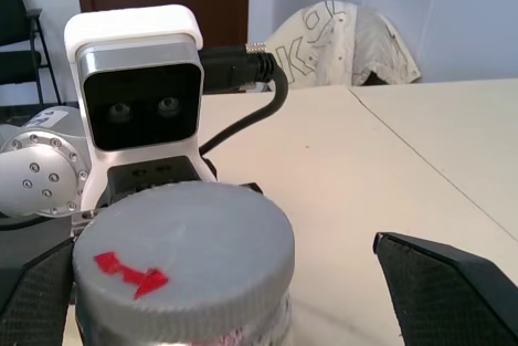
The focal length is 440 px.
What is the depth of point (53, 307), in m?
0.084
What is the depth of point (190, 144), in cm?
18.2
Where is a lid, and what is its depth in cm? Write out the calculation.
Position in the image: (185, 261)
Edges: (74, 261), (293, 261)
Span in the image = 293 - 74 = 219 px
Physical span ~ 4.6 cm
Depth = focal length * physical span / span in the image = 440 * 4.6 / 219 = 9.2 cm
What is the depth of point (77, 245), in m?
0.098
